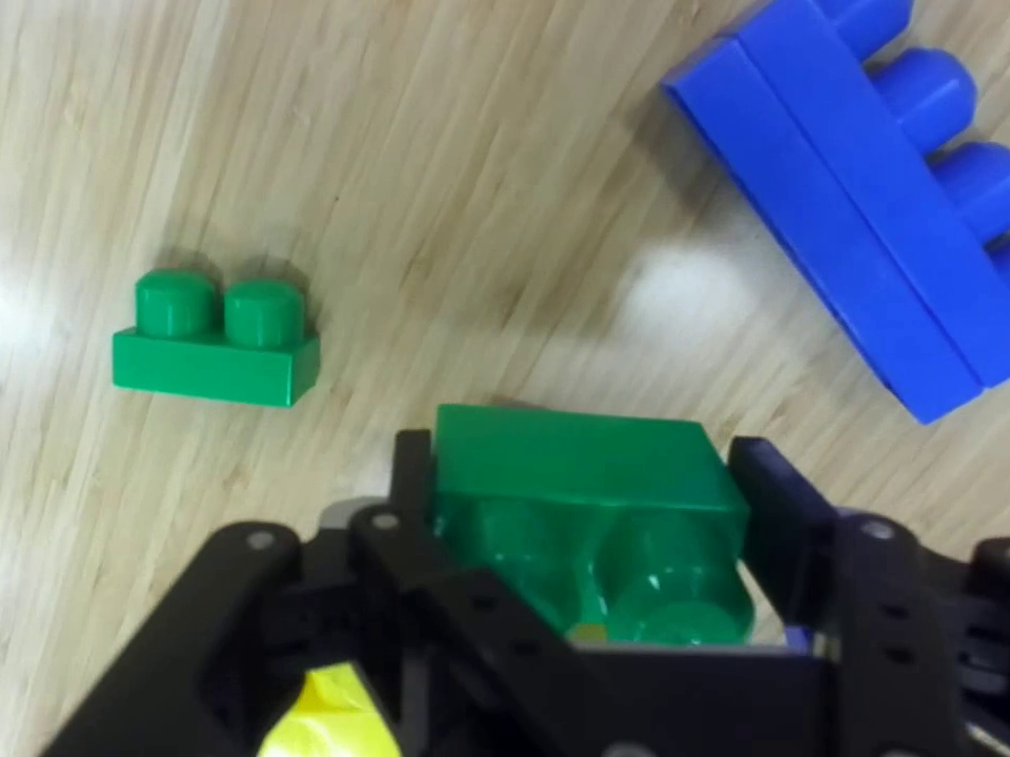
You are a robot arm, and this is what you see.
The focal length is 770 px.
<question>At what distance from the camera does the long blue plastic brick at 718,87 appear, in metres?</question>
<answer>0.200</answer>
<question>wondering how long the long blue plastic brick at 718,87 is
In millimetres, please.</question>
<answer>127</answer>
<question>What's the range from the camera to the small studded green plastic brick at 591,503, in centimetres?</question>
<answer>14.9</answer>
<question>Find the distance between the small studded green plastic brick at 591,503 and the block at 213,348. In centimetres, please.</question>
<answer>14.6</answer>
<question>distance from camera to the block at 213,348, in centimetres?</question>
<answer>24.6</answer>
